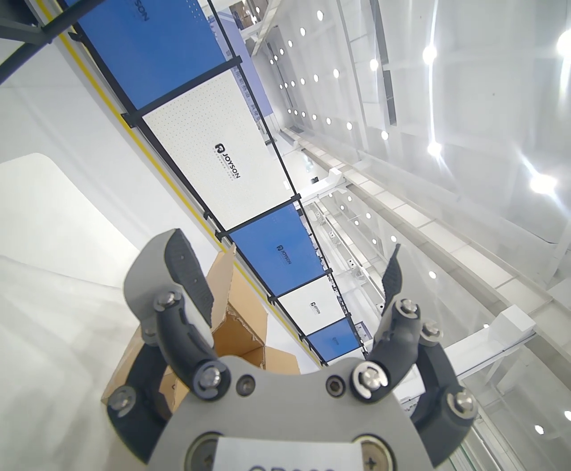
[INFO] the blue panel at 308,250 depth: 315 centimetres.
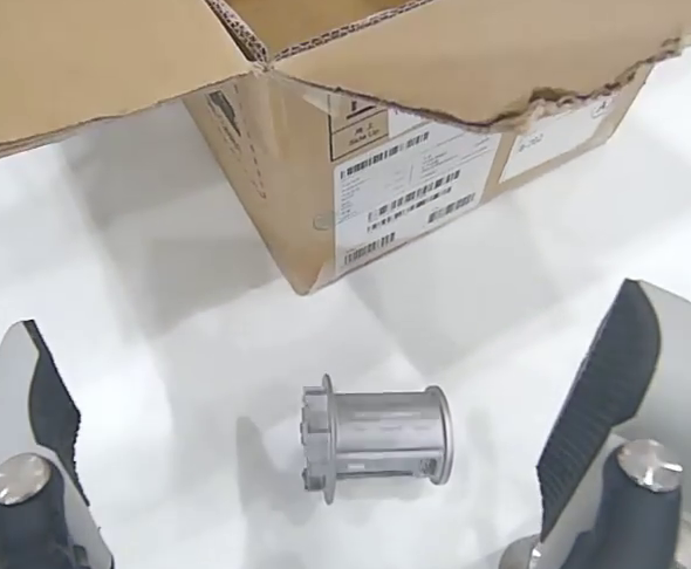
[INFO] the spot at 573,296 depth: 32 centimetres.
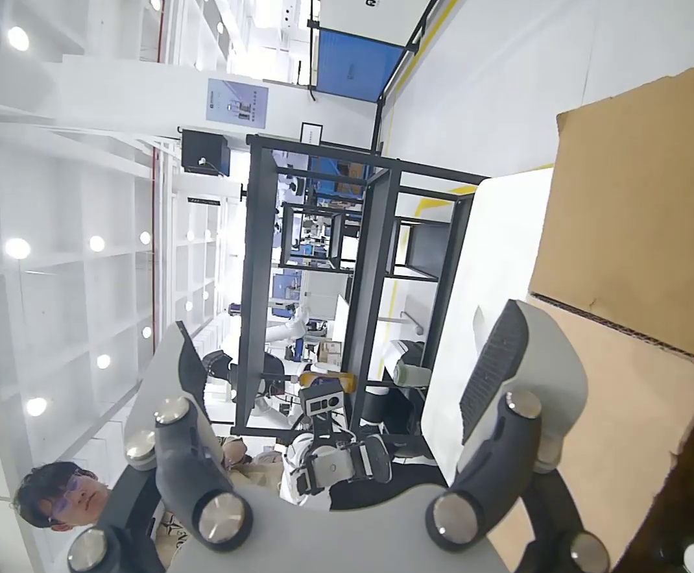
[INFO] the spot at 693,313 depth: 12 centimetres.
